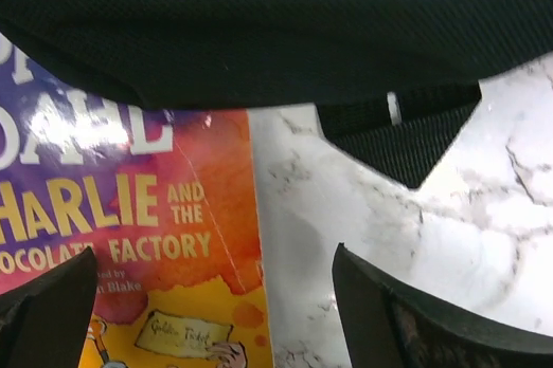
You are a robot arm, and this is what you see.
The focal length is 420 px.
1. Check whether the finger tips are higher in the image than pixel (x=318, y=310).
Yes.
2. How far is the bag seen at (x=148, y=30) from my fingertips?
About 8.9cm straight-line.
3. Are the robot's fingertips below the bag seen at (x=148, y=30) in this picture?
Yes.
